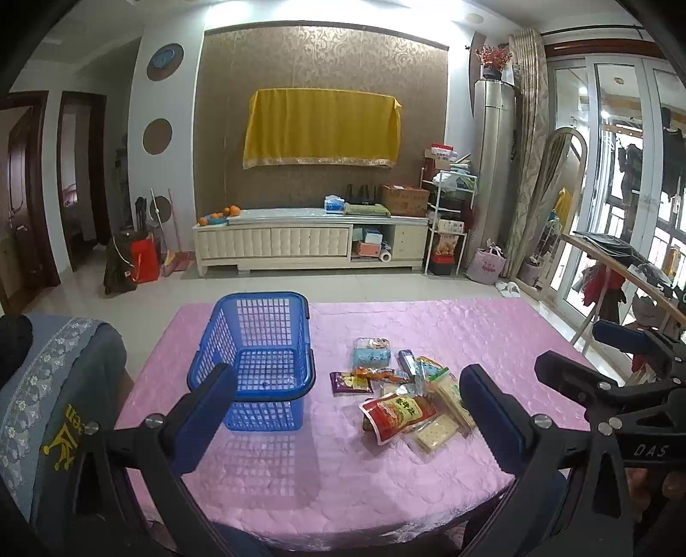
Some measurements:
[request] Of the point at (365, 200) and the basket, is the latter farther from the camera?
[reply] no
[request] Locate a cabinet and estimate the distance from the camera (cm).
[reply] (309, 241), 165 centimetres
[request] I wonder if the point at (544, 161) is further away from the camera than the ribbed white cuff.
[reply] not found
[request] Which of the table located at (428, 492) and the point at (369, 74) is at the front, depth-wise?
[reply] table located at (428, 492)
